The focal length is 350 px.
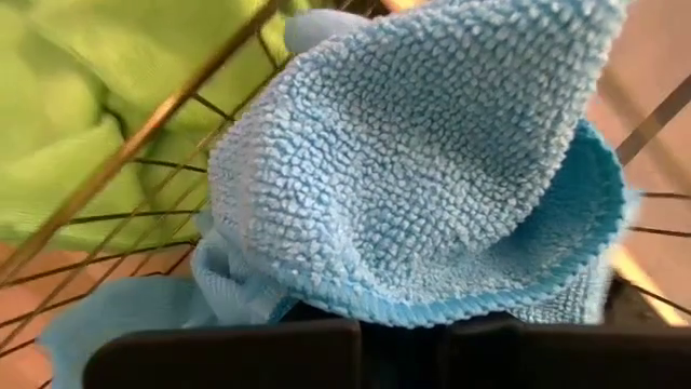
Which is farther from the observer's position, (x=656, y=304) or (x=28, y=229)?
(x=656, y=304)

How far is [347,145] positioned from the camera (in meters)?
0.076

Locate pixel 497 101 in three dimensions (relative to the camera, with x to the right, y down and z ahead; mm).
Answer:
(30, -19, 72)

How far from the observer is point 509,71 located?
69 mm

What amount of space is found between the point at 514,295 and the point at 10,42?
29.2 centimetres

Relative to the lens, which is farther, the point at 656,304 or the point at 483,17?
the point at 656,304

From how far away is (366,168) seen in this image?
78 mm

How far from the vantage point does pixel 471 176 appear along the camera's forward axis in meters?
0.079

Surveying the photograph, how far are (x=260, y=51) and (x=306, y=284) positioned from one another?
0.139 meters

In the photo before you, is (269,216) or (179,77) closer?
(269,216)

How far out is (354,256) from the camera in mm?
75

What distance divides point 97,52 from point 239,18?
9.2 cm

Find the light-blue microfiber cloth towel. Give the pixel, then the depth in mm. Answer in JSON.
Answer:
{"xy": [433, 172], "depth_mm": 78}

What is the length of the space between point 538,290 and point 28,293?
0.300 metres

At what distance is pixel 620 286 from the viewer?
0.895 ft

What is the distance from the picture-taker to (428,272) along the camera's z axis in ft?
0.253

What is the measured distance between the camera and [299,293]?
2.68 inches

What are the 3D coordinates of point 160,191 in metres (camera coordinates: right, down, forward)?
(-0.118, -0.002, 0.214)
